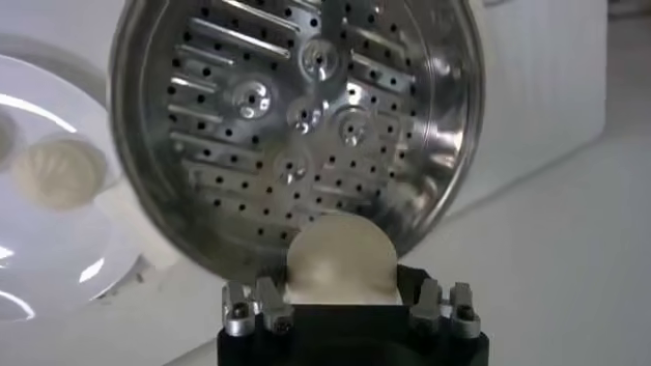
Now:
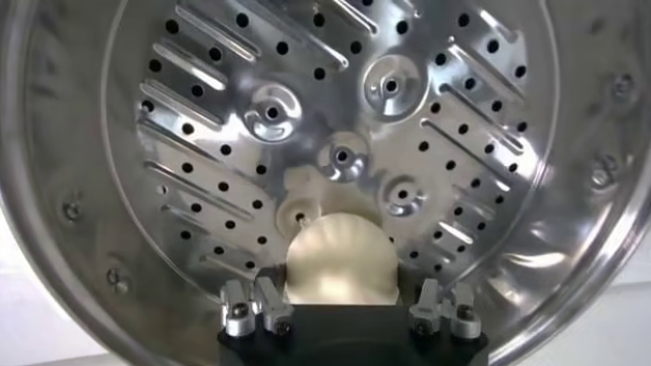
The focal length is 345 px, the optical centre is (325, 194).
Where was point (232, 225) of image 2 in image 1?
[246, 185]
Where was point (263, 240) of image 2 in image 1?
[271, 189]
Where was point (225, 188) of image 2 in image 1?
[235, 159]
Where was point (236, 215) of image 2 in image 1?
[247, 176]
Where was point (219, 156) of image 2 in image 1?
[225, 138]
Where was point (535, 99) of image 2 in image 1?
[408, 42]
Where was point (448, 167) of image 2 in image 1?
[373, 100]
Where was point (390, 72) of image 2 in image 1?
[315, 51]
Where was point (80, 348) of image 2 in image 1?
[143, 365]
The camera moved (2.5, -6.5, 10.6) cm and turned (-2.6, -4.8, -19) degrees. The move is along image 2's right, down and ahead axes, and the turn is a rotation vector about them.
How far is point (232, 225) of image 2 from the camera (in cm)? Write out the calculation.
Match in image 1: (246, 185)
Lens distortion: small
With the camera's turn undone = (246, 185) rotated by (2.6, 4.8, 19) degrees = (285, 150)
Parallax in y = 150 - 225 = -75 px
Pixels from centre = 150 - 194 = -44 px
Depth = (focal length · move down - pixels from centre · move ahead) / parallax = (345 · (-6.5) - (-44) · 10.6) / (-75) = (-2242.5 - (-466.4)) / (-75) = -1776.1 / (-75) = 23.7 cm
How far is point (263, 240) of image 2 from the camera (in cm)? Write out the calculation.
Match in image 1: (271, 189)
Lens distortion: small
With the camera's turn undone = (271, 189) rotated by (2.6, 4.8, 19) degrees = (307, 161)
Parallax in y = 161 - 240 = -79 px
Pixels from centre = 161 - 194 = -33 px
Depth = (focal length · move down - pixels from centre · move ahead) / parallax = (345 · (-6.5) - (-33) · 10.6) / (-79) = (-2242.5 - (-349.8)) / (-79) = -1892.7 / (-79) = 24.0 cm
